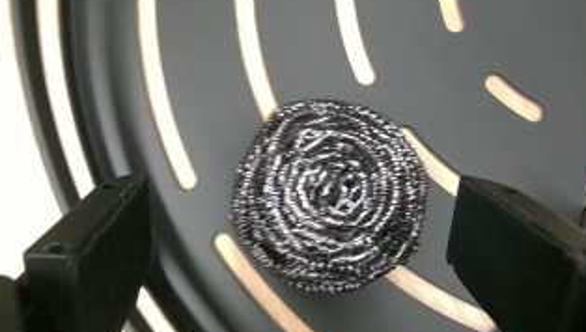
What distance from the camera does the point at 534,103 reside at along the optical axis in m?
0.164

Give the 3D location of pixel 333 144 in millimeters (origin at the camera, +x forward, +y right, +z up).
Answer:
(124, 12, 6)

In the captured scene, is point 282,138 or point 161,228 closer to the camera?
point 282,138

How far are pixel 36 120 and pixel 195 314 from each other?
100 millimetres

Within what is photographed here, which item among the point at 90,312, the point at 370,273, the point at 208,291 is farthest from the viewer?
the point at 208,291

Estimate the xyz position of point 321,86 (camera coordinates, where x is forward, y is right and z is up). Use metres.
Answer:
(0.161, 0.011, 0.031)

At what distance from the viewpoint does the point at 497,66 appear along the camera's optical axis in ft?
0.539

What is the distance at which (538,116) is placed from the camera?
16.4 centimetres

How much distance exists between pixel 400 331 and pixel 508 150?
0.080m

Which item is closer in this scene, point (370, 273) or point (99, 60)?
point (370, 273)

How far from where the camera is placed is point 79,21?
15.7cm

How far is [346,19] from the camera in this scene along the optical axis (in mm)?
163

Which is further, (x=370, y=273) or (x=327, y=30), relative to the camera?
(x=327, y=30)

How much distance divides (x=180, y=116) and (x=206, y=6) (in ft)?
0.150

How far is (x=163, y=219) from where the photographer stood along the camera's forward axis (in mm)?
153

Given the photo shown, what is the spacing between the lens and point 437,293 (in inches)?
6.17

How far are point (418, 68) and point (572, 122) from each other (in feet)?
0.202

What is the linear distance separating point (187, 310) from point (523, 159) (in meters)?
0.141

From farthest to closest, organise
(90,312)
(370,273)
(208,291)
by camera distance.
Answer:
(208,291), (370,273), (90,312)

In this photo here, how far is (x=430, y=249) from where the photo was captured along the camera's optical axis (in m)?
0.158

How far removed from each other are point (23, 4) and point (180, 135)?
0.085 metres

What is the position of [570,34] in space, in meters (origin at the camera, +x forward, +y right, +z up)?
(0.166, 0.107, 0.051)

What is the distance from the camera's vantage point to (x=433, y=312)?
156mm
